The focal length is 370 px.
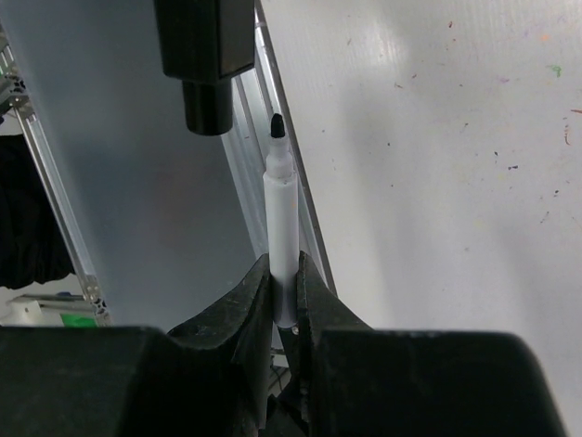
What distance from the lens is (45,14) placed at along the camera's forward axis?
0.540 meters

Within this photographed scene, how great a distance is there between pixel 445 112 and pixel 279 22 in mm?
174

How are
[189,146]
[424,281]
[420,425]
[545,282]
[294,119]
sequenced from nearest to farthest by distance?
[420,425], [545,282], [424,281], [294,119], [189,146]

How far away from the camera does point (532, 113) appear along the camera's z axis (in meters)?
0.250

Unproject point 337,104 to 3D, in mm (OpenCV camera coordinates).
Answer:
(42, -104, 329)

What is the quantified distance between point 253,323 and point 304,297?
0.058 ft

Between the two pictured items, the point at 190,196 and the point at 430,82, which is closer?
the point at 430,82

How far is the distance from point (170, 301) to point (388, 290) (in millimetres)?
361

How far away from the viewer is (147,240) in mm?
559

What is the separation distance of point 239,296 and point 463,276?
0.268 m

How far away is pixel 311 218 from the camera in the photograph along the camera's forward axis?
380 mm

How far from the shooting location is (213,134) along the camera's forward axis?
6.6cm

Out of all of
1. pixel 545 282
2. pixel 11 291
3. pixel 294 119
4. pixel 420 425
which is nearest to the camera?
pixel 420 425

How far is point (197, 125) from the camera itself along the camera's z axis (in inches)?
2.57

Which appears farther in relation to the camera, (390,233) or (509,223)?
(390,233)

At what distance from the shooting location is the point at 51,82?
58.6 cm

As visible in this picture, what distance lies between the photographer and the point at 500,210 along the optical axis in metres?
0.279

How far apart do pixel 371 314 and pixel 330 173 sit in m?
0.149

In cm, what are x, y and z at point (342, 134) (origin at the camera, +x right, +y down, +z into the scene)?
(4.7, -7.7, 33.5)

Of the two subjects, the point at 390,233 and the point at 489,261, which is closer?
the point at 489,261

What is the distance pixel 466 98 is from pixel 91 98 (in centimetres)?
50.9

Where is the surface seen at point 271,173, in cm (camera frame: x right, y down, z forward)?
(-0.5, -1.1, 9.1)

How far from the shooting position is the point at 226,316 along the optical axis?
0.274 ft
